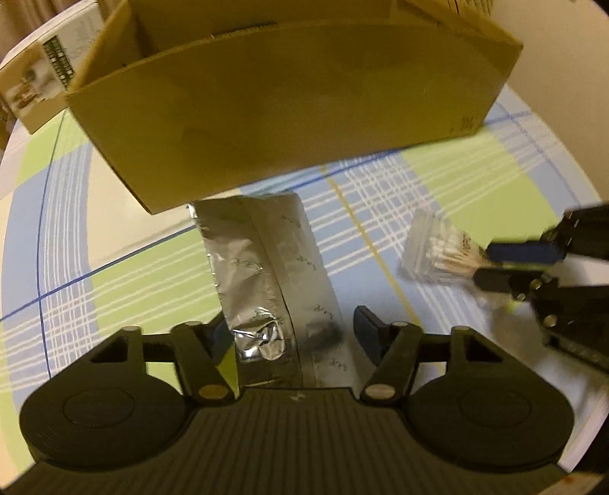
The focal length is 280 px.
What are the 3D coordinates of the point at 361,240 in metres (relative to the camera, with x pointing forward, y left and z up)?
(0.202, -0.047, 0.001)

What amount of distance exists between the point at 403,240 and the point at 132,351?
7.36 inches

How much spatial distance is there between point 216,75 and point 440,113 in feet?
0.599

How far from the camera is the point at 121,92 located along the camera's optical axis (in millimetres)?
106

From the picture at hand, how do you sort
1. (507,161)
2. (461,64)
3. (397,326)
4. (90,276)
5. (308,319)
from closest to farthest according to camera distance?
(397,326) → (308,319) → (461,64) → (90,276) → (507,161)

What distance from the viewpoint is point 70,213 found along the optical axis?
8.25 inches

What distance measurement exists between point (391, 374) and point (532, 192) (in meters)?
0.293

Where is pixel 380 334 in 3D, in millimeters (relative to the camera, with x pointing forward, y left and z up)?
(101, -32, -35)

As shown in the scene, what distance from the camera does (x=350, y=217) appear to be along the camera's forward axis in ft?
0.688

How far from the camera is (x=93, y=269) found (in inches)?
7.41

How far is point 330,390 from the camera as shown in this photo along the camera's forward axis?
0.061 meters

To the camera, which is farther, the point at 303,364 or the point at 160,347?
the point at 303,364

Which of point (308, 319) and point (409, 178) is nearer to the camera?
point (308, 319)

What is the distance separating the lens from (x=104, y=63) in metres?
0.130

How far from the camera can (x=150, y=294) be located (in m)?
0.183

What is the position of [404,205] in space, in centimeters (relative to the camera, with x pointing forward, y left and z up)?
(21.5, -8.5, 2.9)

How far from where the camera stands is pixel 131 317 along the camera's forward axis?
0.573 ft

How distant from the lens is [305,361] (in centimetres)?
11.6

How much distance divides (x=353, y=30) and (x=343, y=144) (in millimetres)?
100

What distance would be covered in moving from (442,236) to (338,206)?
0.266 feet

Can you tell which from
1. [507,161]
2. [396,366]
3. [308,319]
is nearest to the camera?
[396,366]

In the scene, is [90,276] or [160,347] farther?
[90,276]

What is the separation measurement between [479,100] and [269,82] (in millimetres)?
196
